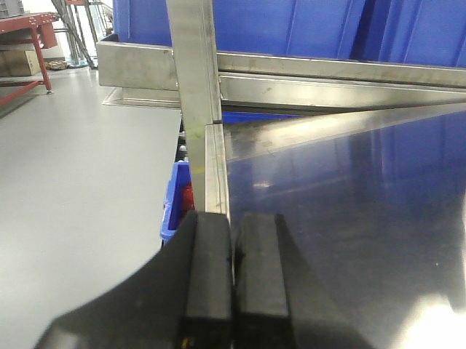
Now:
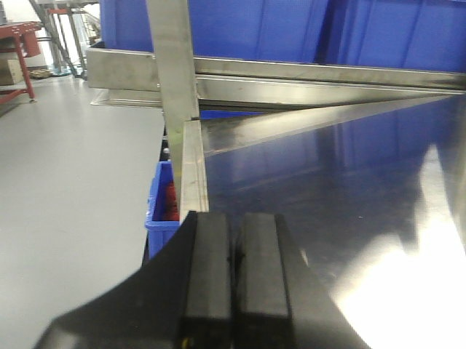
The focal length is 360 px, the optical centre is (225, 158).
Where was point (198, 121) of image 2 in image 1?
[220, 125]
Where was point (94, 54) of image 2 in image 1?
[105, 49]
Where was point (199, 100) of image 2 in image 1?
[222, 101]
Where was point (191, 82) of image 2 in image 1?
[214, 81]
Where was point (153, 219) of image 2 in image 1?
[169, 227]
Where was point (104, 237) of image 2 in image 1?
[117, 236]
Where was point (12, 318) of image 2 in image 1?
[22, 319]
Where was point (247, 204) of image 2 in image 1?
hidden
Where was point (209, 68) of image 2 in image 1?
[234, 65]
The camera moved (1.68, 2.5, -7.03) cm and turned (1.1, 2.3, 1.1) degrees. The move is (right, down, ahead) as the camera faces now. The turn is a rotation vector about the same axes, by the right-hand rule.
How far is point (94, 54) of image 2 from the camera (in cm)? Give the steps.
In image 1: (105, 49)
Lens distortion: small
Without the rotation = (105, 49) rotated by (-1.1, -2.3, -1.1) degrees = (87, 57)
Parallax in x = 87 − 94 = -7 px, too small to triangulate
Depth by eye ≈ 62.9 cm
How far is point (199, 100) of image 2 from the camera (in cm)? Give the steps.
In image 1: (222, 101)
Lens distortion: small
Without the rotation = (222, 101) rotated by (-1.1, -2.3, -1.1) degrees = (207, 108)
Parallax in x = 207 − 199 = 8 px, too small to triangulate
Depth by eye ≈ 65.7 cm
